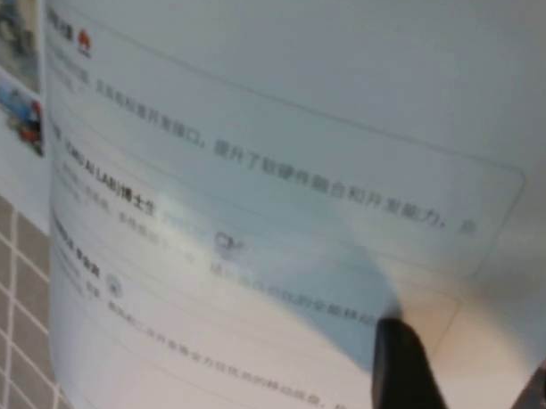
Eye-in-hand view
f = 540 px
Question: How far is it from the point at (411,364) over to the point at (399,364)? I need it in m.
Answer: Approx. 0.002 m

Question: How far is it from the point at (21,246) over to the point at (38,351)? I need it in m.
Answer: Approx. 0.076 m

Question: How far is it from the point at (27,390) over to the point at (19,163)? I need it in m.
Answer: Approx. 0.191 m

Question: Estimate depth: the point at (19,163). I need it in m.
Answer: Approx. 0.260 m

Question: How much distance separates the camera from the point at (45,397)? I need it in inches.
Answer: Approx. 14.1 in

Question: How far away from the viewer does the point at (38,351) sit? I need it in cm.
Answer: Approx. 34.2 cm

